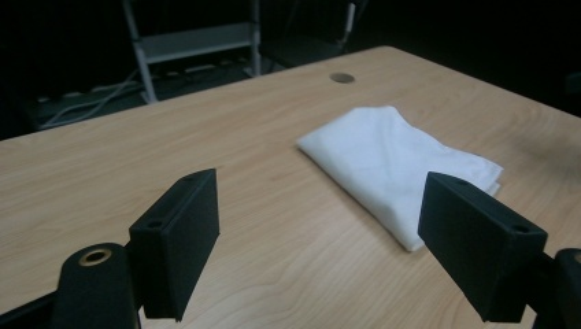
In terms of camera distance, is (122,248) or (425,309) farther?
(425,309)

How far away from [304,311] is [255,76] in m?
2.031

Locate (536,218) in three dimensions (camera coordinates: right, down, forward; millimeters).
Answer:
(271, 60, 323)

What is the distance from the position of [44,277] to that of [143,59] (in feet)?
5.506

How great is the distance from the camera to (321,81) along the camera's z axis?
1.862ft

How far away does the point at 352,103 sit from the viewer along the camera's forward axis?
50.6cm

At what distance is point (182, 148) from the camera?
384mm

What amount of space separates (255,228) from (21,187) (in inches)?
10.30

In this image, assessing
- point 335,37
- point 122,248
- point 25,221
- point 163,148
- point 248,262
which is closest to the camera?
point 122,248

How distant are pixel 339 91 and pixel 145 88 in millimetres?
1576

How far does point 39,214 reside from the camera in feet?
0.958

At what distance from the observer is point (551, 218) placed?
0.324m

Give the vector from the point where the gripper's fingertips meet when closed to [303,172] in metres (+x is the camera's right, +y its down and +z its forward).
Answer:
(0.007, 0.003, 0.250)

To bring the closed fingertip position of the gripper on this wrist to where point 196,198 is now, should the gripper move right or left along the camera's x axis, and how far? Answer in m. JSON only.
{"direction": "left", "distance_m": 0.036}

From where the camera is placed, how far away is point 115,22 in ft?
5.624

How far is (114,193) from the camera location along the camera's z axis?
31.8 cm

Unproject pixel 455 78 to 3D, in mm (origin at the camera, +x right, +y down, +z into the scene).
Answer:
(347, -179, 615)

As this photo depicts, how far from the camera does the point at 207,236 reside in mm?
87

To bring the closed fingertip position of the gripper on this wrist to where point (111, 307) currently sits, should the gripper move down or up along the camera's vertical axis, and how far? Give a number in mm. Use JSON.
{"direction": "down", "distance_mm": 17}

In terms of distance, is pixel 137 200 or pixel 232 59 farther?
pixel 232 59

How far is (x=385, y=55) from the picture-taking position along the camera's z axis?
699 mm

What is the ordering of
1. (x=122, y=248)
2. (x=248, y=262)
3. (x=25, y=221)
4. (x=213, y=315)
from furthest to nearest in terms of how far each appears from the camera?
(x=25, y=221)
(x=248, y=262)
(x=213, y=315)
(x=122, y=248)

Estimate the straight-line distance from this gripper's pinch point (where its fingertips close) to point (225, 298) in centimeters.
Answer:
17.3

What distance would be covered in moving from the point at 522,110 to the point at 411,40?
0.659 m

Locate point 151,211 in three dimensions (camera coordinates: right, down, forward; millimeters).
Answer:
(-33, 11, 71)

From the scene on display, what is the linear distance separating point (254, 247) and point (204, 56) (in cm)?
217.6

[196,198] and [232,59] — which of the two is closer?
[196,198]
